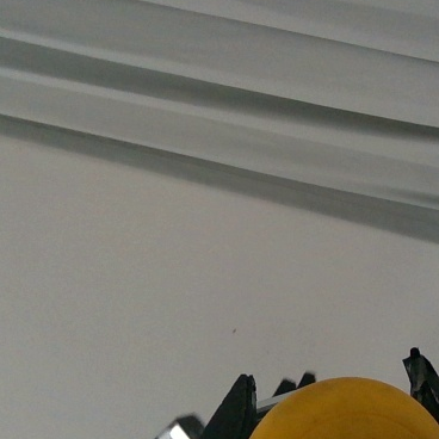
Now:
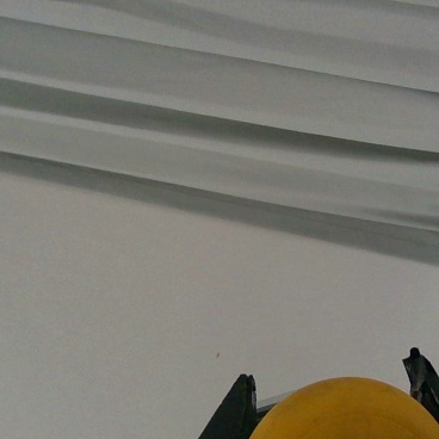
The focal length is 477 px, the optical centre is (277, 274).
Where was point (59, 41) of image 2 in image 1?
[84, 4]
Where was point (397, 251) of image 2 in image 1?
[418, 233]
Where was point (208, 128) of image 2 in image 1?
[232, 100]
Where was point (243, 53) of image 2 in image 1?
[274, 21]
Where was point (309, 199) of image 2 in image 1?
[330, 177]
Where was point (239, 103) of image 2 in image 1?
[266, 74]
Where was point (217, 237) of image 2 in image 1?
[236, 214]
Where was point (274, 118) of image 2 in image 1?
[301, 91]
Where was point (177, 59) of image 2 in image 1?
[205, 26]
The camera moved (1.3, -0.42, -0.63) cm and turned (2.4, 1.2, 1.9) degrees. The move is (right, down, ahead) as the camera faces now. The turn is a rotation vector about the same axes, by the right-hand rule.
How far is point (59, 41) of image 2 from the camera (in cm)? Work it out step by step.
Match in image 1: (84, 4)
Lens distortion: small
Corrected for the turn = (84, 4) rotated by (-2.4, -1.2, -1.9) degrees = (68, 34)
Disparity in x = 68 − 59 = 9 px, too small to triangulate
Estimated depth ≈ 49.0 cm
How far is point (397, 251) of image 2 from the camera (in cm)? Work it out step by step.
Match in image 1: (418, 233)
Lens distortion: small
Corrected for the turn = (418, 233) rotated by (-2.4, -1.2, -1.9) degrees = (406, 249)
Disparity in x = 406 − 397 = 9 px, too small to triangulate
Estimated depth ≈ 84.7 cm
